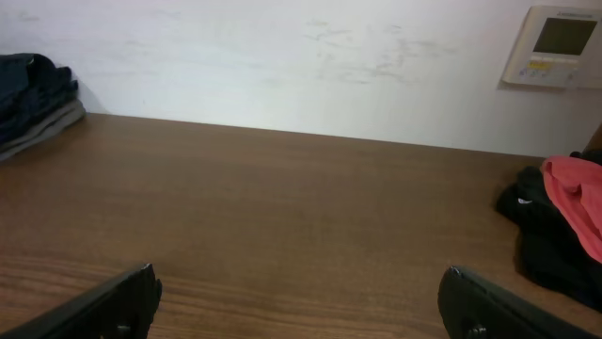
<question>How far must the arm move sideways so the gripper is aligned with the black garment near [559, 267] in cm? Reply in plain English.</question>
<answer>Looks like 28.7 centimeters right.</answer>
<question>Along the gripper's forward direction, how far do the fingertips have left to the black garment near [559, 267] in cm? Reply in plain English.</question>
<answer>18.9 centimeters.</answer>
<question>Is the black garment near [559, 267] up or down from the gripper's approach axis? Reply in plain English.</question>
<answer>It's down.</answer>
